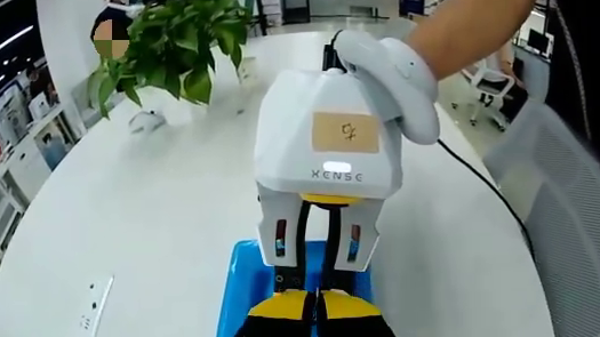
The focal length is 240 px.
Input: From the camera, how far is the tan sticker @ (344, 131), in mm? Format: JSON
Output: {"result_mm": 87}
Input: real length of the tan sticker @ (344, 131), in mm? Format: JSON
Output: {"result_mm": 25}
